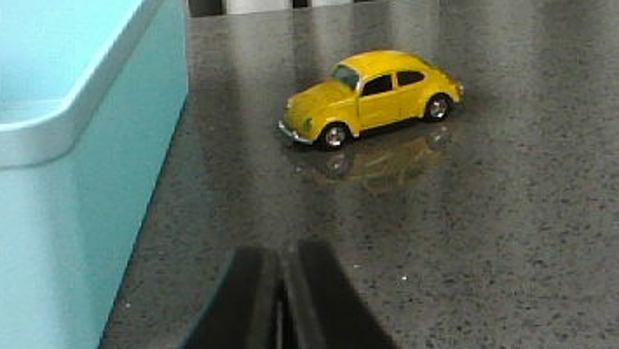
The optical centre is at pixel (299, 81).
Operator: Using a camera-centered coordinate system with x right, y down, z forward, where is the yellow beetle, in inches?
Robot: (1.7, 0.2, 19.3)
